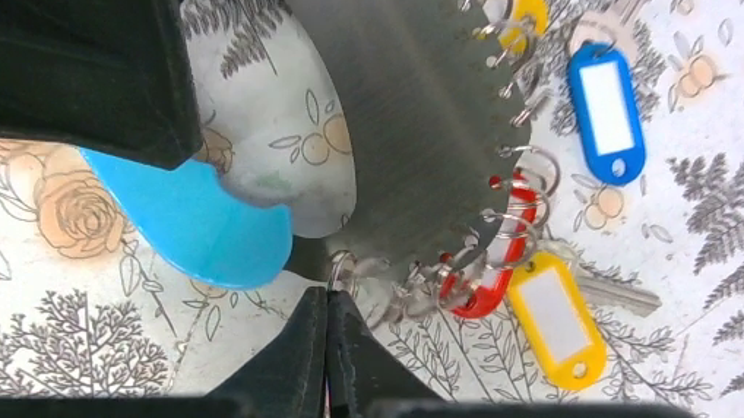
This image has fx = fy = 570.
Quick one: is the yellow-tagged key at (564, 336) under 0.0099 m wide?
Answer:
no
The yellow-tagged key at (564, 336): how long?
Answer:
0.045 m
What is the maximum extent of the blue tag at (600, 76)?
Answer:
0.048 m
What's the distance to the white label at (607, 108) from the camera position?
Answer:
0.192 m
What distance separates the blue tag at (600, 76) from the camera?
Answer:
0.192 m
